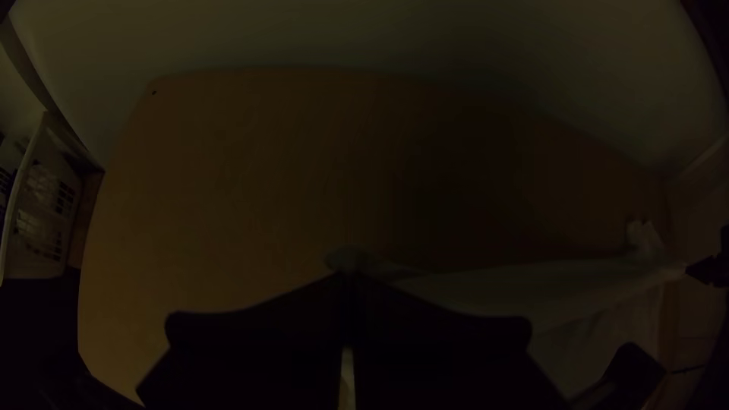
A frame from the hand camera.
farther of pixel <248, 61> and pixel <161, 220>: pixel <248, 61>
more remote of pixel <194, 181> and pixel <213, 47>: pixel <213, 47>
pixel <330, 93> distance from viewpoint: 260 mm
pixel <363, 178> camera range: 223 mm
